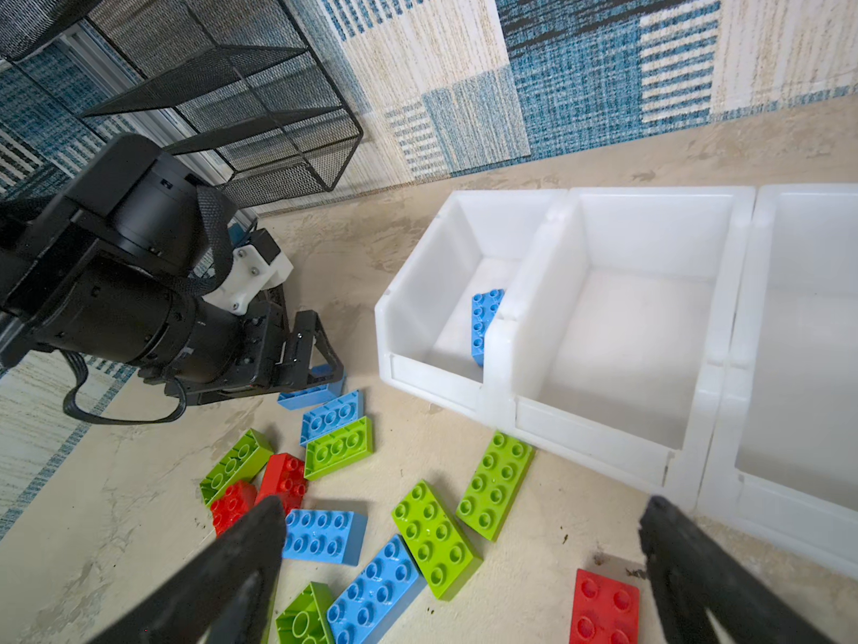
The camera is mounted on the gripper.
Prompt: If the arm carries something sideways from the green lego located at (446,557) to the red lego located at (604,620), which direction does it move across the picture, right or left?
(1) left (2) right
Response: (2)

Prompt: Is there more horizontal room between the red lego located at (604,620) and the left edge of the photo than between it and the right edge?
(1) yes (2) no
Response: (1)

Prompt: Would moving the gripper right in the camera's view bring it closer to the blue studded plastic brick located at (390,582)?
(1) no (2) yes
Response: (1)

